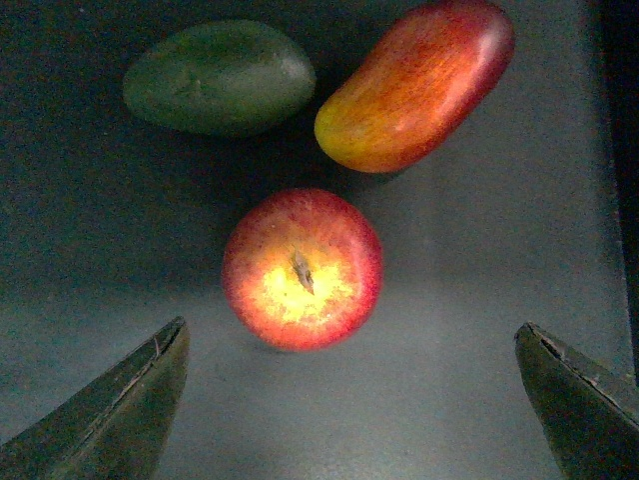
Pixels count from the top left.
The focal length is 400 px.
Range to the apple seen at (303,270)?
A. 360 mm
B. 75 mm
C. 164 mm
C
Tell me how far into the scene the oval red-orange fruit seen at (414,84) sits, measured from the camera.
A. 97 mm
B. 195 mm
B
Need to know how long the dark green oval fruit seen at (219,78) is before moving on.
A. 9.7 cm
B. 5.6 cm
A
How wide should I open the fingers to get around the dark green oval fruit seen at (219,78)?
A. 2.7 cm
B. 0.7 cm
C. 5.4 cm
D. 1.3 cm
C
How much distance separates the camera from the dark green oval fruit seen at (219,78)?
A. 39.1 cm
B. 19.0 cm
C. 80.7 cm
B
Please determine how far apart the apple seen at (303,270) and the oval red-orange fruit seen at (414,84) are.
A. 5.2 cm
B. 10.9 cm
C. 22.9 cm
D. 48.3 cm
B
